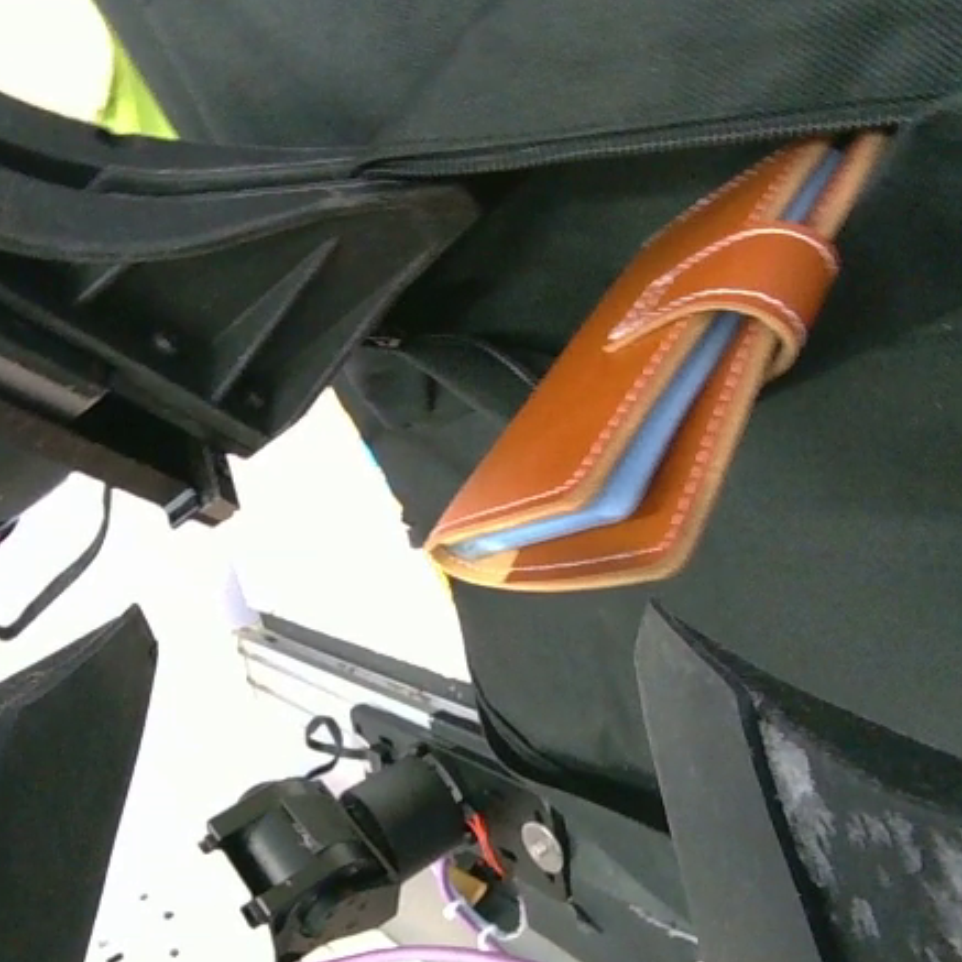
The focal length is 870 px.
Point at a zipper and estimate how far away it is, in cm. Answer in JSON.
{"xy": [890, 113], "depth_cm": 13.9}
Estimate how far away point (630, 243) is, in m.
0.212
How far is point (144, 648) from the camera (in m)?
0.145
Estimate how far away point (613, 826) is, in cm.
30.9
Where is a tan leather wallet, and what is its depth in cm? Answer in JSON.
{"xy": [591, 494], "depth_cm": 13.9}
